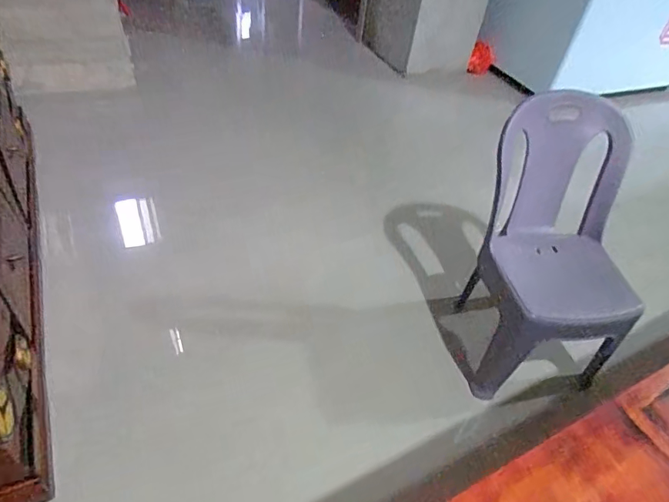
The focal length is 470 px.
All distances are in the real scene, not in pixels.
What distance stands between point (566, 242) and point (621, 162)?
236mm

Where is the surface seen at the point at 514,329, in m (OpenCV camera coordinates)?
(0.438, 0.192, 1.146)

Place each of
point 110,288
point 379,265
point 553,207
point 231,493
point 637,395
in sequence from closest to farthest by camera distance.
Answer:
1. point 637,395
2. point 231,493
3. point 553,207
4. point 379,265
5. point 110,288

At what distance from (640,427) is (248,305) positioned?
94.5 centimetres

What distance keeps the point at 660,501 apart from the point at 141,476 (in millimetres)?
1019

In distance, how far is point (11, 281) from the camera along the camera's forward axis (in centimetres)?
111.4

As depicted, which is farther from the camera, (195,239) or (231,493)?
(195,239)

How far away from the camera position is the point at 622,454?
617 mm

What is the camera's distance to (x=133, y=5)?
2.29m

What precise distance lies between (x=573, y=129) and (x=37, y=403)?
133.4 centimetres

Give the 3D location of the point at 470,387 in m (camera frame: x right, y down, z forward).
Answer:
(0.355, 0.356, 1.226)

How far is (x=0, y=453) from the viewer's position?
30.84 inches

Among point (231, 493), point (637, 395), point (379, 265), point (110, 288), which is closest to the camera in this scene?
point (637, 395)

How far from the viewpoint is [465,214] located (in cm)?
185.2

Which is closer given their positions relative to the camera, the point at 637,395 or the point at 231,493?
the point at 637,395

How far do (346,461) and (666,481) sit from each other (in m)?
0.69

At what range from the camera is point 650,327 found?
1.49m

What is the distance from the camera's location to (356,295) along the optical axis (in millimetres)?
1419

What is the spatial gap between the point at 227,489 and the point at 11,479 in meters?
0.44

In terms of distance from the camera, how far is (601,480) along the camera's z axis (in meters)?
0.59

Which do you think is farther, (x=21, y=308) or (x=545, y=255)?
(x=545, y=255)

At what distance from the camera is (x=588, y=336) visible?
3.554 ft

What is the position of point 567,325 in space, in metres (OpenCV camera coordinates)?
(0.538, 0.172, 1.087)
